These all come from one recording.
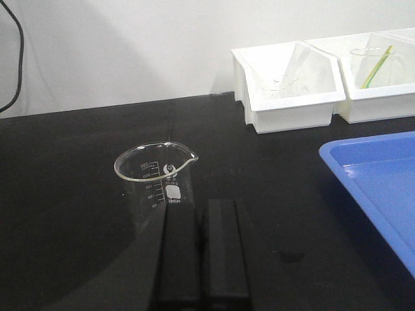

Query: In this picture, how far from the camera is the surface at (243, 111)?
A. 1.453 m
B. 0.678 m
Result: B.
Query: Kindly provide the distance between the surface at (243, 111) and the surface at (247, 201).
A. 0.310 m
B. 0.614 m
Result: A.
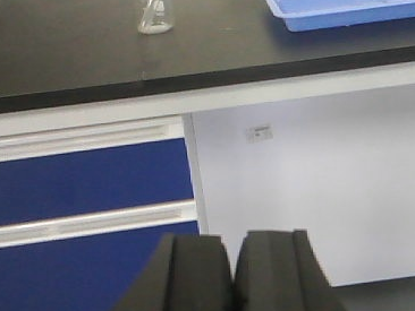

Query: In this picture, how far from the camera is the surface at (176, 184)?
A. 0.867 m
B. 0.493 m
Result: A.
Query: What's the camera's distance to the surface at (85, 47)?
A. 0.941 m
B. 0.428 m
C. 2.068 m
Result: A.
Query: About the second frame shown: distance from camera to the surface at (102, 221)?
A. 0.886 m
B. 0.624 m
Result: A.
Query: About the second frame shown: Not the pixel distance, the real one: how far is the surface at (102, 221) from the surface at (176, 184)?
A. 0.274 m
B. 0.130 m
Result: B.
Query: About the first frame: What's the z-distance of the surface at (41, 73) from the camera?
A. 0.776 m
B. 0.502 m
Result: A.
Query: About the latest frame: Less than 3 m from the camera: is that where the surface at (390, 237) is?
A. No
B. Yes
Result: B.
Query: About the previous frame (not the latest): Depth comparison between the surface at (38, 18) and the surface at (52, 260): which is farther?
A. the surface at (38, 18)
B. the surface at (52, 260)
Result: A.
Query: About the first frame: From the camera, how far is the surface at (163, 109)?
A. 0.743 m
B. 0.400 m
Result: A.
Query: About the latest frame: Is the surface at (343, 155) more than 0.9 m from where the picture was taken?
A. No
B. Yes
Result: B.
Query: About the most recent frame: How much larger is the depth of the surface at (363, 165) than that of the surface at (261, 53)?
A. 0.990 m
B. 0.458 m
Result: B.
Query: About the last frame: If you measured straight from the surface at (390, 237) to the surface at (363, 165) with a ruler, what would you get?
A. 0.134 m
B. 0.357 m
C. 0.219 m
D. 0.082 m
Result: C.
